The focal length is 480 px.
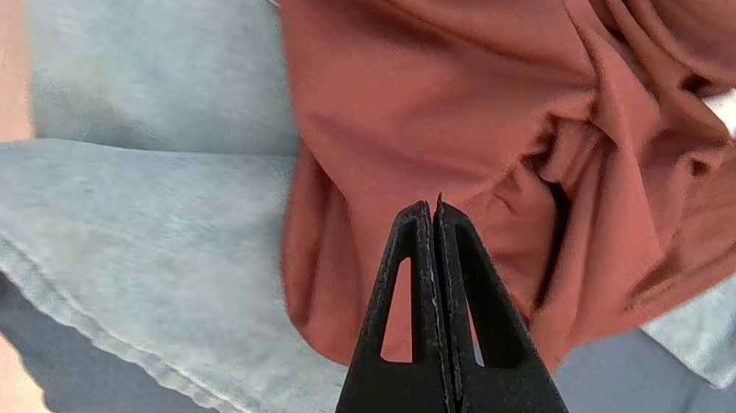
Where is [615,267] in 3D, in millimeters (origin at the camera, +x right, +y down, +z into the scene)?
(117, 29, 218)

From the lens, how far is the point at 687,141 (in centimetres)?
24.0

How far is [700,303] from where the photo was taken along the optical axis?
32.3cm

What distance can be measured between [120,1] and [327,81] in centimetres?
9.7

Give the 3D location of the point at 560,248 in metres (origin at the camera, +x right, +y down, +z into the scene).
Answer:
(0.093, 0.020, 0.226)

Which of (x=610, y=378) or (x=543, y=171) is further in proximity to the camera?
(x=610, y=378)

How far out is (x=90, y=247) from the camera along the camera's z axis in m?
0.201

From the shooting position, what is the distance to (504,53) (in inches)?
7.24

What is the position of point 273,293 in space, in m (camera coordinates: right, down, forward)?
(-0.045, 0.042, 0.228)

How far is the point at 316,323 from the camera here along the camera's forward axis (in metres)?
0.194

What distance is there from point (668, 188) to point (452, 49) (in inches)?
5.57

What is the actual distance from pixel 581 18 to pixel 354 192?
4.86 inches

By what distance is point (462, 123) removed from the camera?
178 millimetres

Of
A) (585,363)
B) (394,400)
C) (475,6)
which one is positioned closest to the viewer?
(394,400)

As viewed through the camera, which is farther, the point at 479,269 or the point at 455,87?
the point at 455,87

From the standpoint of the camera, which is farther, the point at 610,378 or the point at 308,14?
the point at 610,378

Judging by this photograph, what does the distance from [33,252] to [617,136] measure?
9.68 inches

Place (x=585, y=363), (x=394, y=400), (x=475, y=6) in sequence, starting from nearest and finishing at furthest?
(x=394, y=400)
(x=475, y=6)
(x=585, y=363)

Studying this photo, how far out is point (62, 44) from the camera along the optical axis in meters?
0.202

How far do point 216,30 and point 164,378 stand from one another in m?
0.157

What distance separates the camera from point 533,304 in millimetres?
229

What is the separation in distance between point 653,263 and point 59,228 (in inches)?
11.09

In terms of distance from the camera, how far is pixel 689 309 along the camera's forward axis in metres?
0.321
